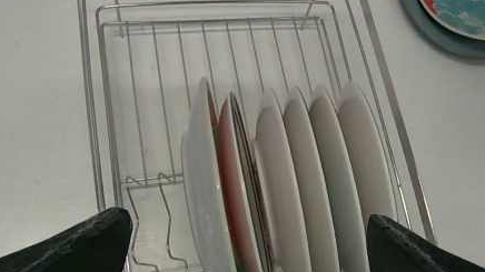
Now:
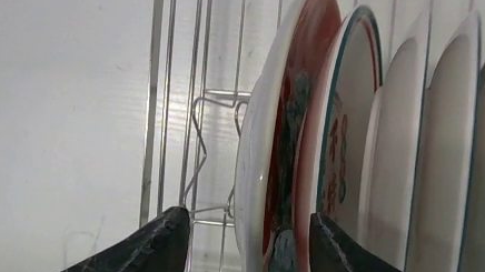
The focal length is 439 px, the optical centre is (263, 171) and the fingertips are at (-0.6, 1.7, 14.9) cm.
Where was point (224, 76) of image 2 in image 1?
[129, 171]
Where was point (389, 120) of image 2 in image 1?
[271, 157]
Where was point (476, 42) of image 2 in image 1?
[302, 100]
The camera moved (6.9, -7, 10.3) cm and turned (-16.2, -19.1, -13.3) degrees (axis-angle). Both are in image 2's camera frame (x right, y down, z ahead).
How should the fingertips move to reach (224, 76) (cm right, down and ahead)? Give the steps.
Match in image 1: (129, 171)
Lens distortion: small
With the camera's turn undone = (129, 171) rotated by (16.2, 19.1, 13.3) degrees = (295, 32)
Shift in x = 295 − 224 = 71 px
Pixels from centre = 295 − 263 = 32 px
Depth = (focal length × move right − pixels from centre × move ahead) / shift = (439 × 6.9 − 32 × 10.3) / 71 = (3029.1 − 329.6) / 71 = 2699.5 / 71 = 38.0 cm
Right of the camera = (x − centre x) × depth / focal length = (224 − 263) × 38.0 / 439 = -3.4 cm
Down from the camera = (y − centre y) × depth / focal length = (76 − 171) × 38.0 / 439 = -8.2 cm
Offset = (right, down, depth) − fingertips = (-3.4, -8.2, 38.0) − (-0.6, 1.7, 14.9) = (-2.8, -9.9, 23.1) cm
Would closing now pinch that exact spot? no
